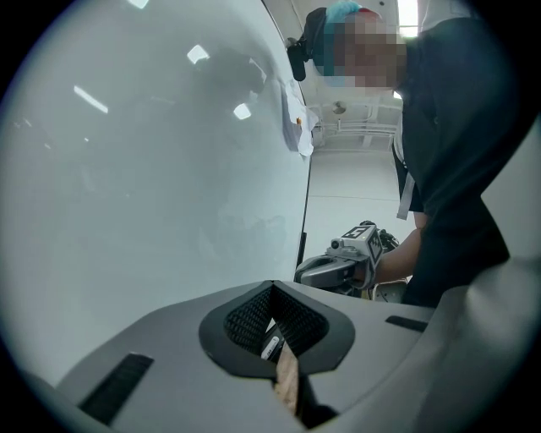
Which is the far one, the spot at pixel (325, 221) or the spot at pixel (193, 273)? The spot at pixel (325, 221).
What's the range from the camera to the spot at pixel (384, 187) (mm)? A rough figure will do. 1836 mm.
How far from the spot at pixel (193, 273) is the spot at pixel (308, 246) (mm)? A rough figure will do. 2023 mm.
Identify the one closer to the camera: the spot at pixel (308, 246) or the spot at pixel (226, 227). The spot at pixel (226, 227).
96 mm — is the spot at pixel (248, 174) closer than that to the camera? No.
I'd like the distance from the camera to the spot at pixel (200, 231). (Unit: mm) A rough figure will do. 128 mm.
